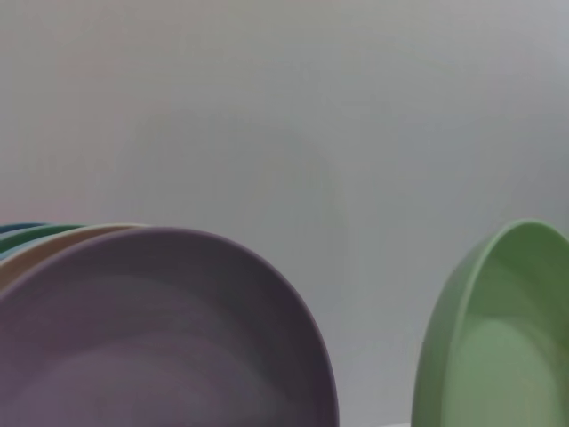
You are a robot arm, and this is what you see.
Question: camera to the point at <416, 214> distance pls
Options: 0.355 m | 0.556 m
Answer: 0.556 m

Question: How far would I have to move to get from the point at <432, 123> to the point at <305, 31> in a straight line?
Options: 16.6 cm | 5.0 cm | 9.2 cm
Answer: 16.6 cm

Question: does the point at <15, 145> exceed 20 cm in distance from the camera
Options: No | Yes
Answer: Yes

